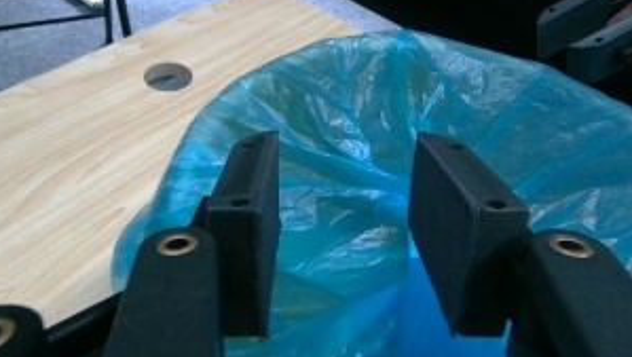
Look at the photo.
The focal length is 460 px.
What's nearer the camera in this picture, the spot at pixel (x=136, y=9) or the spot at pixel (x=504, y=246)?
Looks like the spot at pixel (x=504, y=246).

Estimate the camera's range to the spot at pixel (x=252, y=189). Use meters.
0.081 meters.

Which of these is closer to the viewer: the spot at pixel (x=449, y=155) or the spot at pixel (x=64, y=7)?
The spot at pixel (x=449, y=155) is closest.

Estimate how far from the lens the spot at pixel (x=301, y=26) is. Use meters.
It's 0.584 meters away.

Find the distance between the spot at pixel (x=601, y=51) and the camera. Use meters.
Its depth is about 0.207 meters.

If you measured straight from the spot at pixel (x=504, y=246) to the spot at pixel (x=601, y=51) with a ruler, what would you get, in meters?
approx 0.176 meters

